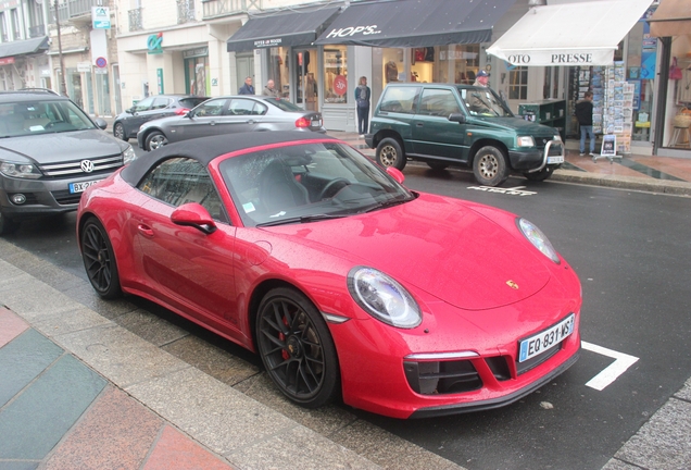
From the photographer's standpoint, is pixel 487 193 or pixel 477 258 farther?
pixel 487 193

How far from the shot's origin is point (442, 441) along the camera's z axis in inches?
125

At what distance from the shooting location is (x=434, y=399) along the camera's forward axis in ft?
9.91

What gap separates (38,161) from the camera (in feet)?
24.4

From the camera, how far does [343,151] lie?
15.6ft

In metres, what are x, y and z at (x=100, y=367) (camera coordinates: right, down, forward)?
(-1.46, 0.79, 3.88)

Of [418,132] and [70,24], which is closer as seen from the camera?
[418,132]

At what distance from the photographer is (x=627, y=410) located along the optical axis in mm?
3398

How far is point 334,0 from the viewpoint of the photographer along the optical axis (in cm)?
2064

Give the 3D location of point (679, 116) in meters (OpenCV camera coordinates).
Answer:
(7.24, -2.56, 14.12)

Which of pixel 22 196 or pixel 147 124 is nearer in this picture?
pixel 22 196

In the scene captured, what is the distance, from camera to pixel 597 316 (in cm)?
476

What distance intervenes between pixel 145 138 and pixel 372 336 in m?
15.1

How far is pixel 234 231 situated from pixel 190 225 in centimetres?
30

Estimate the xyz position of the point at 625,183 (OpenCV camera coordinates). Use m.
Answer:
(4.80, -0.89, 11.18)

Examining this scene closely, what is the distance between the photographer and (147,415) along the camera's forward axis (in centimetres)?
329

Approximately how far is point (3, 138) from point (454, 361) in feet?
23.5

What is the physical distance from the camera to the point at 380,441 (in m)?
3.17

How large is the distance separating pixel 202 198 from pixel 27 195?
4.13 meters

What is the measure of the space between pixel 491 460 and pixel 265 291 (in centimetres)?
148

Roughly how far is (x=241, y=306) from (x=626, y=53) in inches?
541

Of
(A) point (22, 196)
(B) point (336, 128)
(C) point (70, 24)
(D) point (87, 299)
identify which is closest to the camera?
(D) point (87, 299)

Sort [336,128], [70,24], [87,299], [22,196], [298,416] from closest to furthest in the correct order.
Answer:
[298,416] < [87,299] < [22,196] < [336,128] < [70,24]
